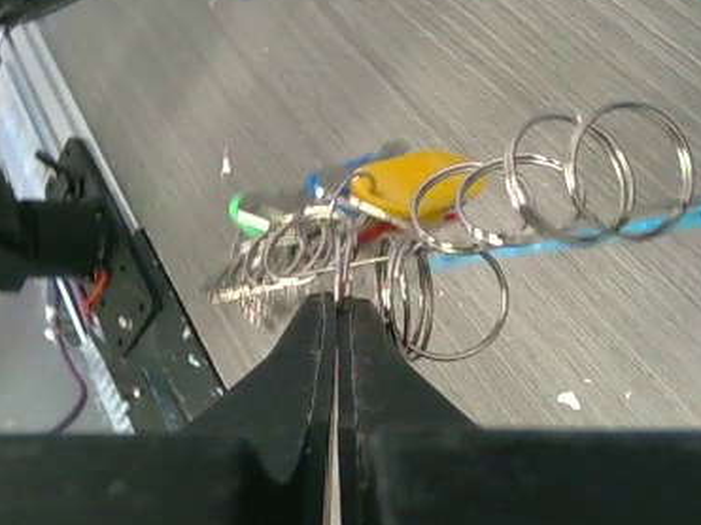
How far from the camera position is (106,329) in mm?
590

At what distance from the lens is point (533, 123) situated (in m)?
0.341

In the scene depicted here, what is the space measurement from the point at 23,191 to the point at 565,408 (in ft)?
1.892

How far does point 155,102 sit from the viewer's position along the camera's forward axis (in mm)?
567

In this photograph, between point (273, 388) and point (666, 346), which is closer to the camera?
point (273, 388)

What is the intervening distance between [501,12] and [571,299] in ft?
0.471

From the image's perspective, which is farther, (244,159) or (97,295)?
(97,295)

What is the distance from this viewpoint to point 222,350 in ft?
1.652

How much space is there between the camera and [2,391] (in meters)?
0.737

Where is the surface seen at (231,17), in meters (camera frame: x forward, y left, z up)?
(0.503, 0.082, 0.169)

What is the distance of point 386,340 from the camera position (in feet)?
0.382

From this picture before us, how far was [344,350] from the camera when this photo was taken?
11.2 cm

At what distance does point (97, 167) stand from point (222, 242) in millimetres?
178

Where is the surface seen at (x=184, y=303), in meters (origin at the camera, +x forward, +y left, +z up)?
(0.534, 0.119, -0.029)

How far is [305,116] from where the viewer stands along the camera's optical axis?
1.482 feet

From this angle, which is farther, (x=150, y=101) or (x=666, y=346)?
(x=150, y=101)

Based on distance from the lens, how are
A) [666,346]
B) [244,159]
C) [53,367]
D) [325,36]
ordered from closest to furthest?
1. [666,346]
2. [325,36]
3. [244,159]
4. [53,367]

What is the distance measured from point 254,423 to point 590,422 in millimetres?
273

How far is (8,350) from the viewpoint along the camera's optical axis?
0.730m

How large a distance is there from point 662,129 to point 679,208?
0.114 ft

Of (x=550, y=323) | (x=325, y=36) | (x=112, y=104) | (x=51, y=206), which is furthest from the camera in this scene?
(x=112, y=104)

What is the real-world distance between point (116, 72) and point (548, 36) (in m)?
0.397

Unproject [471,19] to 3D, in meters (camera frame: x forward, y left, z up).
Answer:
(0.370, -0.061, 0.123)
